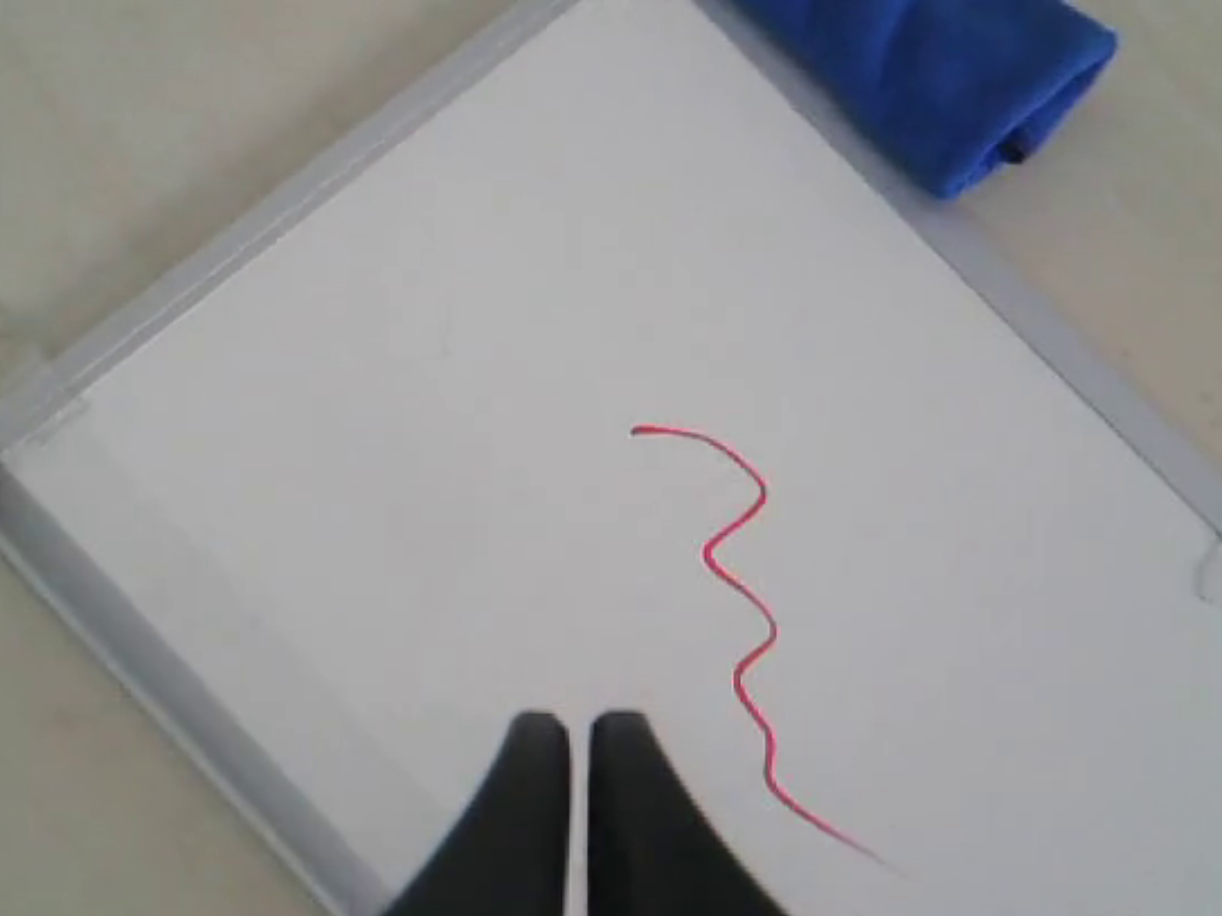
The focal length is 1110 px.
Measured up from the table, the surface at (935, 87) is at 3.2 cm.
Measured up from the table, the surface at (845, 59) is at 2.3 cm.
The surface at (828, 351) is 0.0 cm above the table.
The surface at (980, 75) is 3.6 cm above the table.
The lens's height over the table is 35.0 cm.
